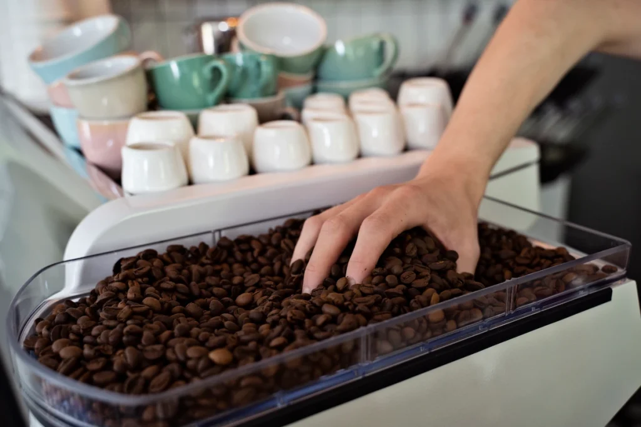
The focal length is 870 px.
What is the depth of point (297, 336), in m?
0.623
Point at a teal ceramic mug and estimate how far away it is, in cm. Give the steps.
Pixel: (189, 81)
Opposite edges: (151, 84), (229, 79)
Size in the image = sqrt((229 - 151)**2 + (84 - 79)**2) = 78 px
Real size ~ 8.1 cm
Depth = focal length * real size / size in the image = 870 * 8.1 / 78 = 90.3 cm
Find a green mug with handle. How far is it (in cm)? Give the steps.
Pixel: (358, 58)
Opposite edges: (317, 70), (398, 47)
Size in the image = sqrt((398 - 317)**2 + (70 - 47)**2) = 84 px
Real size ~ 10.4 cm
Depth = focal length * real size / size in the image = 870 * 10.4 / 84 = 107.7 cm
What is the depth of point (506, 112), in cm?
82.7
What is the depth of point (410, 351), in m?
0.639
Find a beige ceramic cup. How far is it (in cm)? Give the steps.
Pixel: (108, 87)
Opposite edges: (69, 92), (146, 84)
Size in the image = sqrt((146 - 69)**2 + (92 - 84)**2) = 77 px
Real size ~ 8.0 cm
Depth = focal length * real size / size in the image = 870 * 8.0 / 77 = 90.4 cm
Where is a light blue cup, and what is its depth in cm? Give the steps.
Pixel: (81, 45)
Opposite edges: (32, 67), (128, 26)
Size in the image = sqrt((128 - 32)**2 + (67 - 26)**2) = 104 px
Real size ~ 12.5 cm
Depth = focal length * real size / size in the image = 870 * 12.5 / 104 = 104.6 cm
